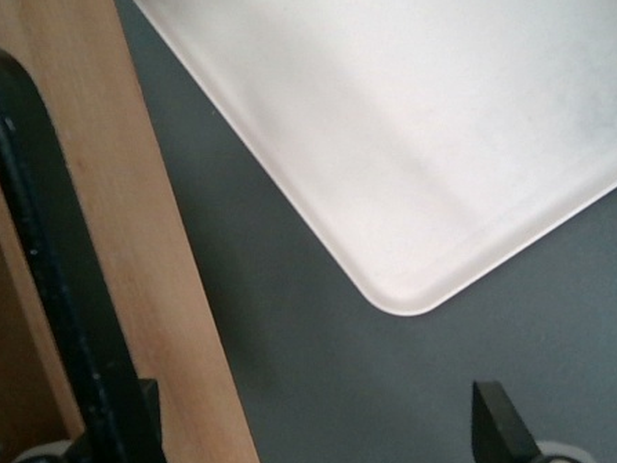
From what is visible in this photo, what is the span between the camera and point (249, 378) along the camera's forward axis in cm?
42.2

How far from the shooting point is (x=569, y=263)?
1.090 feet

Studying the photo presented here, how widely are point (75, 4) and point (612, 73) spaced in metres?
0.28

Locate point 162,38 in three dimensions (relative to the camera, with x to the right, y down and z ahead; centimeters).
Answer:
(-10.2, -13.5, 37.2)

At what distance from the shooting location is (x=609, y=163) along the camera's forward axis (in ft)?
1.01

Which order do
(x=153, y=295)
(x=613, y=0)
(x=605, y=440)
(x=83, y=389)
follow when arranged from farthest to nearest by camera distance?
(x=605, y=440), (x=613, y=0), (x=153, y=295), (x=83, y=389)

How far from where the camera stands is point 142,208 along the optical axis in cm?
19.3

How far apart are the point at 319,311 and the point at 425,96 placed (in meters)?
0.17

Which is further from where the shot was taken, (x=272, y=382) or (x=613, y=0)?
(x=272, y=382)

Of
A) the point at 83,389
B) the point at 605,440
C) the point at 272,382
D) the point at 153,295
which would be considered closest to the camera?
the point at 83,389

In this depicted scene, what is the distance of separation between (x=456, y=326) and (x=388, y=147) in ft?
0.43

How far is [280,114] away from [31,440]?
0.27 meters

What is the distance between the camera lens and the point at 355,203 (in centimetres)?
36.0

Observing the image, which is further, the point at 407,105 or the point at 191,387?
the point at 407,105

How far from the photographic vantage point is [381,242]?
1.187ft

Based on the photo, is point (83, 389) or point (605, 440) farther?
point (605, 440)

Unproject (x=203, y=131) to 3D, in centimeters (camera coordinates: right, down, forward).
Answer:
(-7.4, -7.1, 38.2)

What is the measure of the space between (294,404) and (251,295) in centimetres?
9.2

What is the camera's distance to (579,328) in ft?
1.12

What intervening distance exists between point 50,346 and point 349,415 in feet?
0.99

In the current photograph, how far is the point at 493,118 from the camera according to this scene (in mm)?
322

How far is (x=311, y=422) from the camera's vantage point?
0.42m

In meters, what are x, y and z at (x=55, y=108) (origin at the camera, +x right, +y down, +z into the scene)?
(-0.077, -0.038, 0.165)
